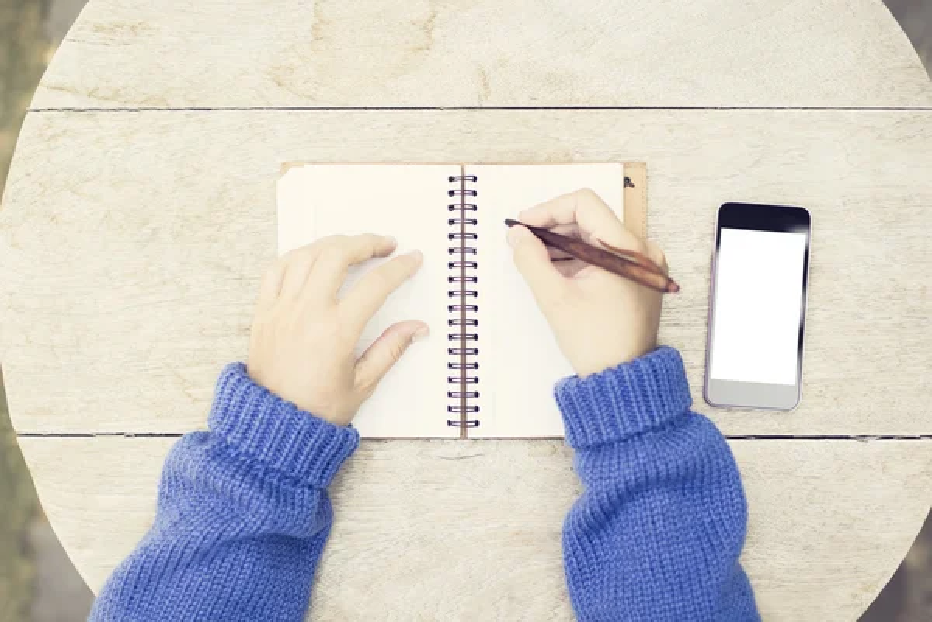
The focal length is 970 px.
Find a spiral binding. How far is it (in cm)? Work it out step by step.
Pixel: (463, 305)
Opposite edges: (463, 174), (463, 436)
Span in pixels = 436 − 174 = 262 px
True span ≈ 17.7 cm
Distance from the camera = focal length × true span ÷ span in pixels = 970 × 17.7 ÷ 262 = 65.5 cm
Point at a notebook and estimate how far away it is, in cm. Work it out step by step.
Pixel: (452, 285)
Opposite edges: (399, 167), (524, 434)
Span in pixels = √((524 − 399)² + (434 − 167)²) = 295 px
True span ≈ 20.0 cm
Distance from the camera = focal length × true span ÷ span in pixels = 970 × 20.0 ÷ 295 = 65.8 cm
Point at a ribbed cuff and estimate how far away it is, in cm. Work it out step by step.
Pixel: (278, 429)
Opposite edges: (215, 395), (340, 464)
Span in pixels = √((340 − 215)² + (464 − 395)²) = 143 px
True span ≈ 8.9 cm
Distance from the camera = focal length × true span ÷ span in pixels = 970 × 8.9 ÷ 143 = 60.4 cm
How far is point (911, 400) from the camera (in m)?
0.665
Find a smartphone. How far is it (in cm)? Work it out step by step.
Pixel: (757, 307)
Opposite edges: (751, 406), (765, 206)
Span in pixels = √((765 − 751)² + (406 − 206)²) = 200 px
True span ≈ 13.7 cm
Distance from the camera = focal length × true span ÷ span in pixels = 970 × 13.7 ÷ 200 = 66.4 cm
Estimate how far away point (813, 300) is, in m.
0.669
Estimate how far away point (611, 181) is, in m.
0.661
